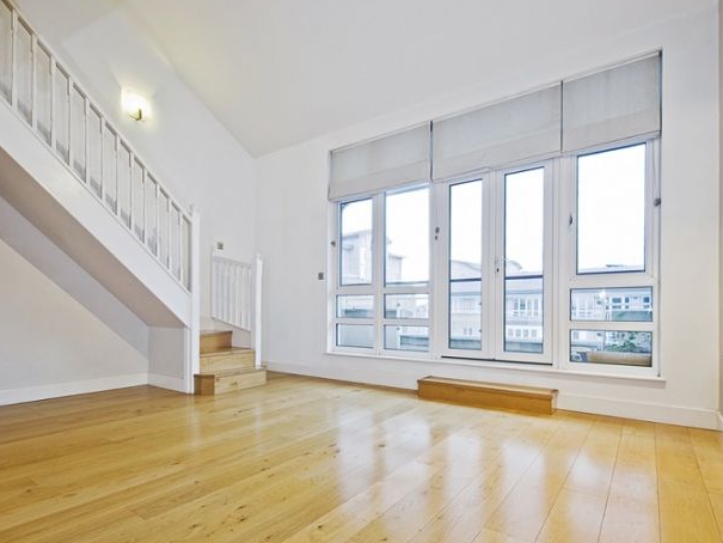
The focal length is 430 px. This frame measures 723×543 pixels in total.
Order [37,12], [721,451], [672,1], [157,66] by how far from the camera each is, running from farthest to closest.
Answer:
[157,66] > [37,12] > [672,1] > [721,451]

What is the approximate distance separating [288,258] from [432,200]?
2113 millimetres

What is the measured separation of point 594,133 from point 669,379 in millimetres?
1998

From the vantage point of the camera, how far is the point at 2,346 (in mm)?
3710

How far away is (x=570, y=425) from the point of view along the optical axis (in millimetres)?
3157

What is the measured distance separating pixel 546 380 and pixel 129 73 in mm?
5444

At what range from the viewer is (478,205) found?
424 centimetres

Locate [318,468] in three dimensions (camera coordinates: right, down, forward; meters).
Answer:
(-0.23, 1.06, 2.30)

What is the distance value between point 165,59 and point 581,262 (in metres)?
5.16

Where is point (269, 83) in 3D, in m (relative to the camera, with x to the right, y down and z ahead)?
(-1.07, -2.19, 4.96)

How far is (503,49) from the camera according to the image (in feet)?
12.5

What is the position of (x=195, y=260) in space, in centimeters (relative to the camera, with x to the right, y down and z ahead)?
(-168, -11, 428)

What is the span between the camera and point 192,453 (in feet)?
8.21

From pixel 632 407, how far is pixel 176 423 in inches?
136

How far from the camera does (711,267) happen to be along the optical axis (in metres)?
3.05

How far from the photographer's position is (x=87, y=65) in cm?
455

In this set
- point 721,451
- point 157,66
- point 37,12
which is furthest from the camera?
point 157,66

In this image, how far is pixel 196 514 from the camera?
1758 millimetres

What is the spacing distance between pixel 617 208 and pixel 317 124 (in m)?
3.40

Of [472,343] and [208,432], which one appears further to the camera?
[472,343]

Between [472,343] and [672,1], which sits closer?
[672,1]

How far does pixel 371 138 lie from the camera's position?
4.92 meters

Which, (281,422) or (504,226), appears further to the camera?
(504,226)
